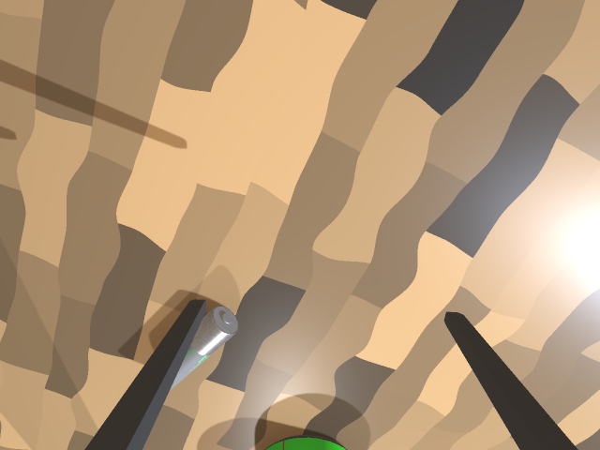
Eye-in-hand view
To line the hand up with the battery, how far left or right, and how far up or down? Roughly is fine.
0.06m left and 0.07m down
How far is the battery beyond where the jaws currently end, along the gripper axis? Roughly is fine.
0.06m
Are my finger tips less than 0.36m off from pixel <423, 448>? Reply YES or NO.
YES
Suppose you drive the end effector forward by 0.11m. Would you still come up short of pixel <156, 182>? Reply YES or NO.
NO
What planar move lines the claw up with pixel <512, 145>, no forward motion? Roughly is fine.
0.10m right and 0.04m up
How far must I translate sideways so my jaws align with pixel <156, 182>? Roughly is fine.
0.09m left
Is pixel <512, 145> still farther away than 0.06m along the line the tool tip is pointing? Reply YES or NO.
YES
